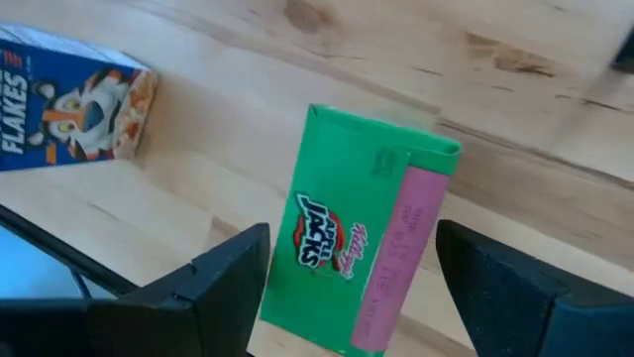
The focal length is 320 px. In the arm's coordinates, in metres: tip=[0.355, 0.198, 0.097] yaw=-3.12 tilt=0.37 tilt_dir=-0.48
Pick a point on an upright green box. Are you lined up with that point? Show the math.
Upright green box: at (362, 243)
Spot straight below the gripper: (354, 234)
Error right in the picture ≈ 0.007 m
Error up in the picture ≈ 0.005 m (as if seen from straight overhead; perspective puts the point's pixel below the landing spot)
Picture right, in the arm's axes = (cos(yaw), sin(yaw)) = (cos(-3.12), sin(-3.12)) = (-1.000, -0.022)
Picture up, in the arm's axes = (-sin(yaw), cos(yaw)) = (0.022, -1.000)
Move = error right · picture right + error up · picture up = 0.007 · (-1.000, -0.022) + 0.005 · (0.022, -1.000) = (-0.007, -0.005) m
New position = tip + move = (0.355, 0.198) + (-0.007, -0.005) = (0.348, 0.193) m
Distance to move = √((-0.007)² + (-0.005)²) = 0.009 m
Lined up (within 0.02 m)? 0.009 < 0.02, so yes
